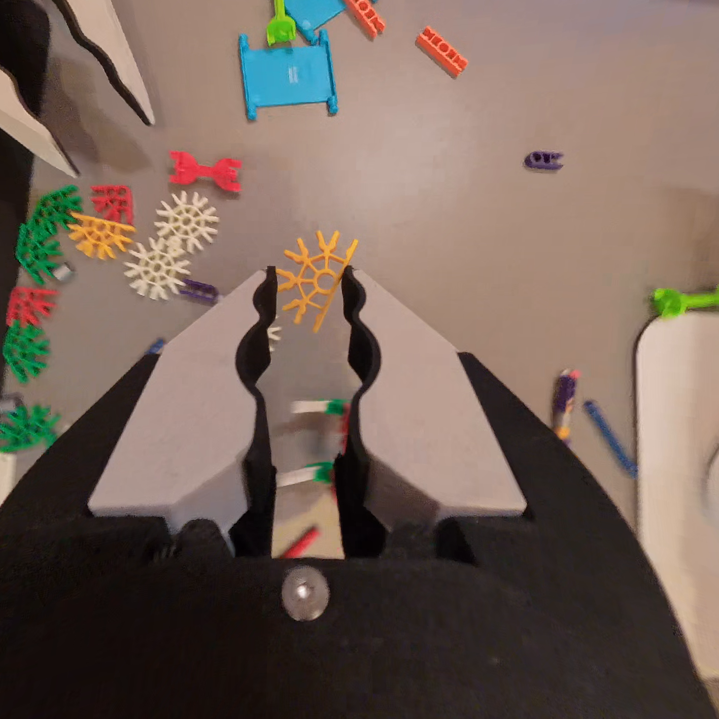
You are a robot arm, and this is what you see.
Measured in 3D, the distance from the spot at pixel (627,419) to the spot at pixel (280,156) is 0.29 metres.
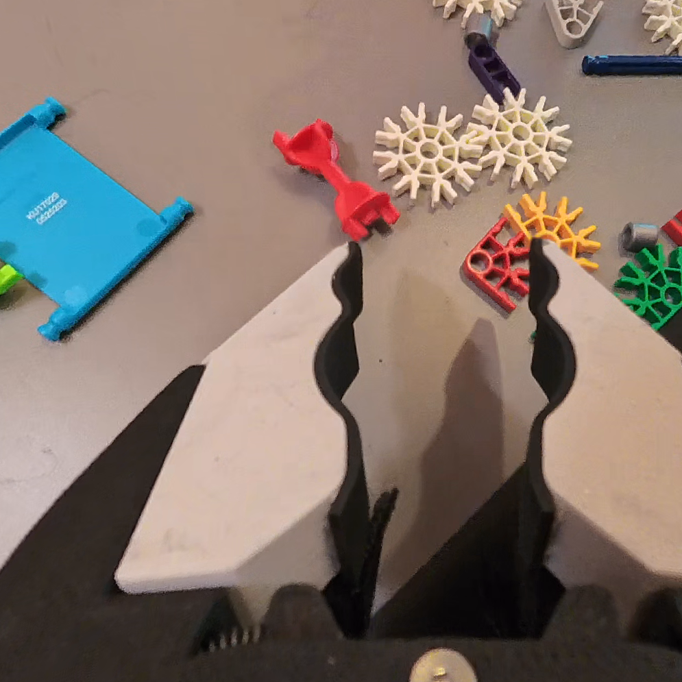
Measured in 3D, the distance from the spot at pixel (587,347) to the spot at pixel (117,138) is 0.17 metres.
